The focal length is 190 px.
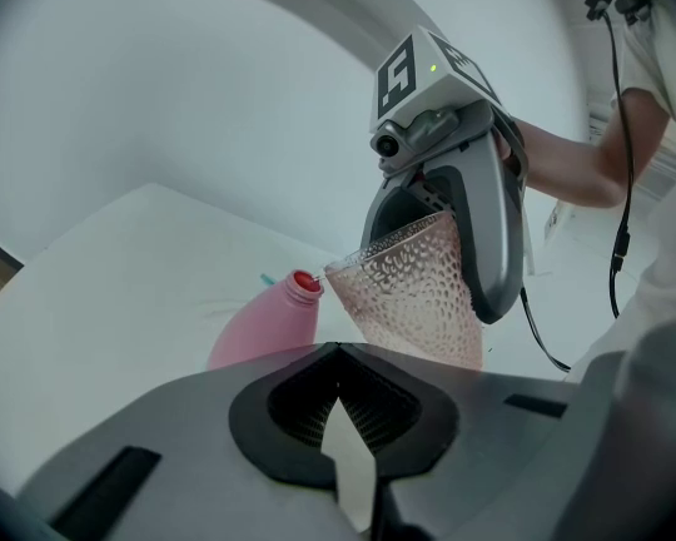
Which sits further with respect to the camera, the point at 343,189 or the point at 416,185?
the point at 343,189

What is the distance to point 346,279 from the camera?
0.337ft

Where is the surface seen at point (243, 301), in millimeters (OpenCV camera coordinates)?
(-141, 48, 266)

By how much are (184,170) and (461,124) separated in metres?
0.602

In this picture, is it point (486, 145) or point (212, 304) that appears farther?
point (212, 304)

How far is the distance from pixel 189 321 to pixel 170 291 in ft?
0.169

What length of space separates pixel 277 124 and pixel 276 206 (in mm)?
232

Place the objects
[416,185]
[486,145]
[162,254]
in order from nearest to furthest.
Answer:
1. [486,145]
2. [416,185]
3. [162,254]

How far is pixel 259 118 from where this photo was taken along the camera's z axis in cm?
38.2

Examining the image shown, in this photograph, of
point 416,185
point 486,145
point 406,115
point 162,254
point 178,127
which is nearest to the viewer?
point 486,145

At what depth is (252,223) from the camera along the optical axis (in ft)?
1.625

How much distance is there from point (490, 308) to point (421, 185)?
0.102m

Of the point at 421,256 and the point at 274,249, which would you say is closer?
the point at 421,256

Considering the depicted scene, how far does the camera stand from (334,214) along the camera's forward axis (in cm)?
60.9

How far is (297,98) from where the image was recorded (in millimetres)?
381

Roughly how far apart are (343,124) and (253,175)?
0.303 meters

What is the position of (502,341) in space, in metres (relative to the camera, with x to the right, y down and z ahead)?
(1.592, 0.725, 1.462)

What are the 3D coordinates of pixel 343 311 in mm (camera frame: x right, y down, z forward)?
(12, 90, 412)

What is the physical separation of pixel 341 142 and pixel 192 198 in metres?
0.449

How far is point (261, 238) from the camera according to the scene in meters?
0.457

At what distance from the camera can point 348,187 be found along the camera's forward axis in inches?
22.55

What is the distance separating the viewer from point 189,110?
306 mm

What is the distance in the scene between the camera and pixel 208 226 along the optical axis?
0.355 m
